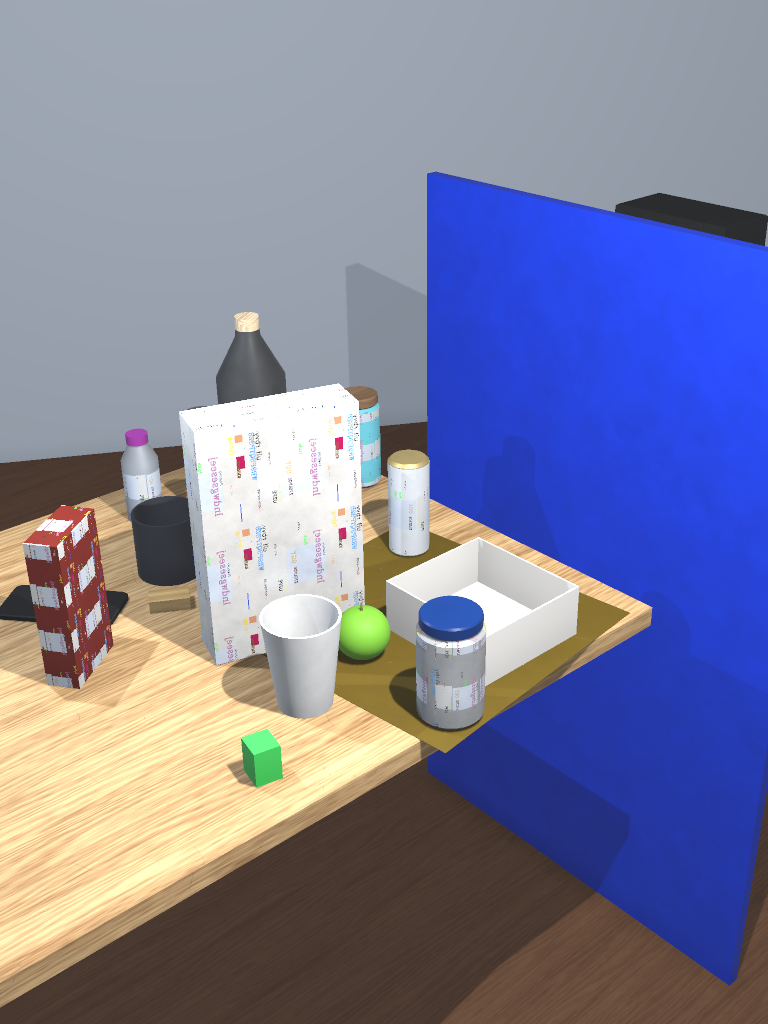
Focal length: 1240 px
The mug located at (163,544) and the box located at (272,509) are 0.8 ft apart.
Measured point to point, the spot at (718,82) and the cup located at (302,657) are 10.5 ft apart.
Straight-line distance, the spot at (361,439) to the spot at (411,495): 0.7 ft.
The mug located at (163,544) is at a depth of 5.0 ft.
